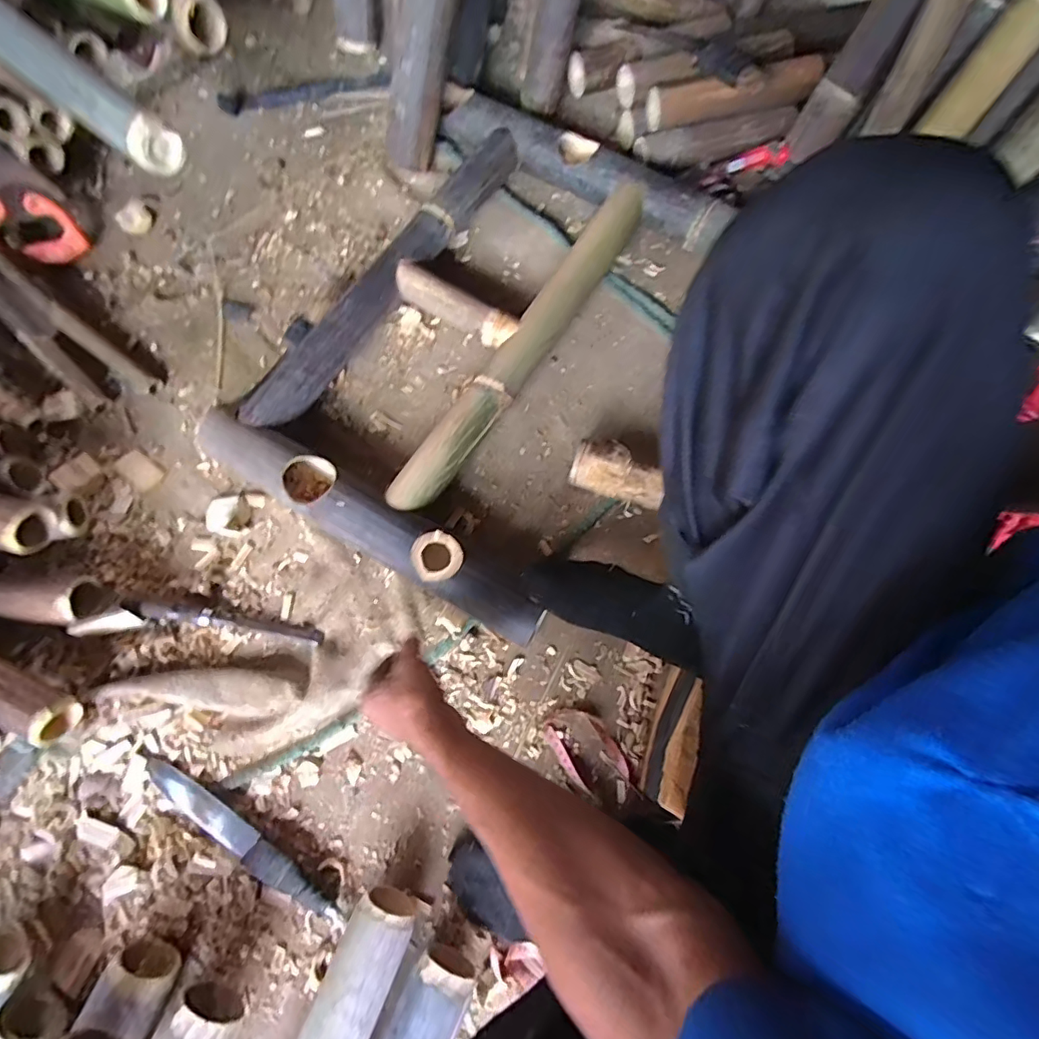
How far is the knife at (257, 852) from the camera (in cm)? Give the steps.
Opposite edges: (144, 757), (339, 928)
Actual span across the view ≈ 28.7 cm
Apparent span = √((339 − 144)² + (928 − 757)²) = 259 px
Focal length ≈ 530 px
Depth = focal length × actual span / apparent span = 530 × 28.7 / 259 = 58.7 cm
